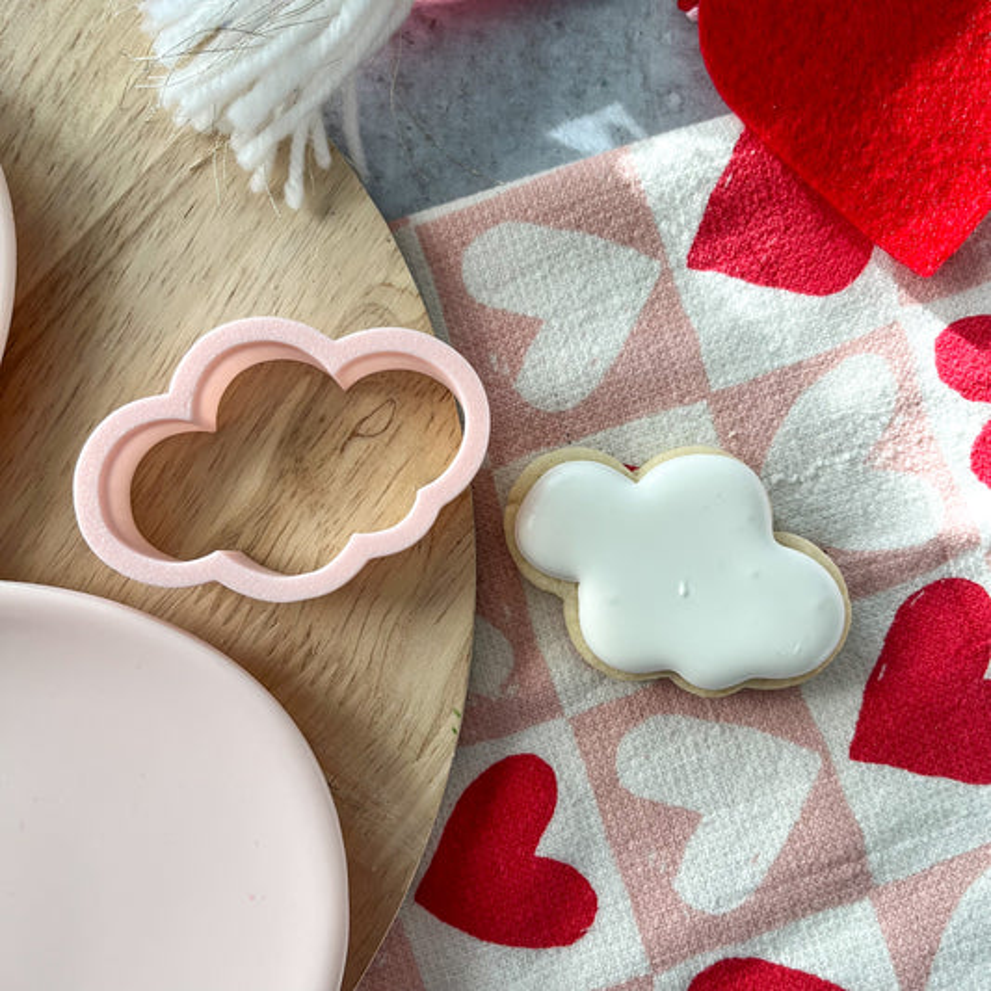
Sanity check: how long is the cloud shaped cookie really?
A. 3.3 inches B. 2.1 inches
A
Roughly how long would you say the pink cloud cookie cutter is?
A. 6.4 inches B. 3.5 inches C. 11.8 inches D. 21.7 inches
B
What's the length of the vector from the pink cloud cookie cutter @ (201, 415) to the cloud shaped cookie @ (677, 571)?
A. 0.6 inches B. 2.3 inches C. 4.4 inches D. 1.2 inches
C
